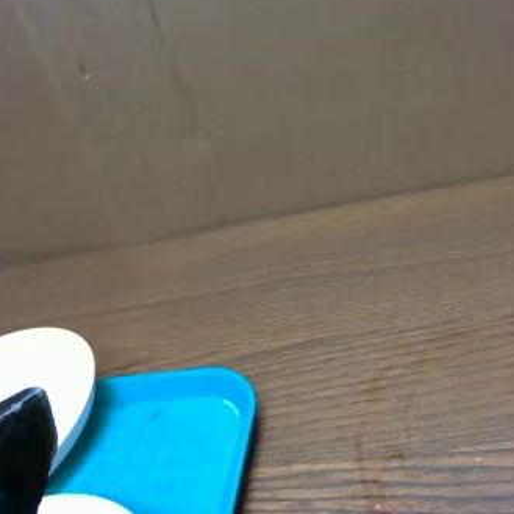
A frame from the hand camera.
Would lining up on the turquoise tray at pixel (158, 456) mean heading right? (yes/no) no
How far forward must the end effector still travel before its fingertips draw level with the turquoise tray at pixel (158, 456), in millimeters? 166mm
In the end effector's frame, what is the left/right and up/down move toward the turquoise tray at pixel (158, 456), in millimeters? left: 89mm, down: 200mm
